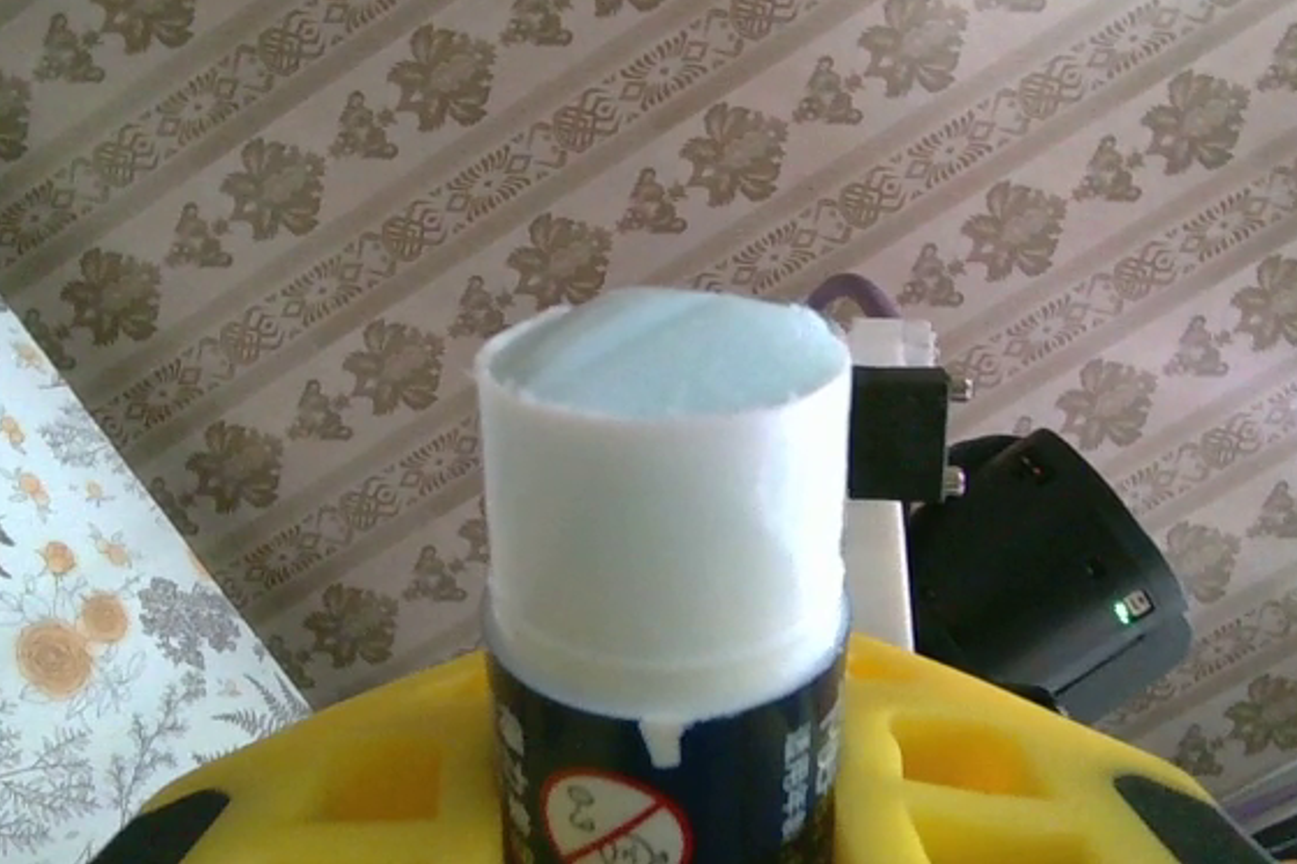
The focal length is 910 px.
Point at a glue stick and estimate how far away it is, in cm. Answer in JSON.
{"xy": [665, 429], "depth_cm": 4.6}
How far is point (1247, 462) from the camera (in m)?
0.63
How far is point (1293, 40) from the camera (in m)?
0.58
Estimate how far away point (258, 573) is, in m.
0.64
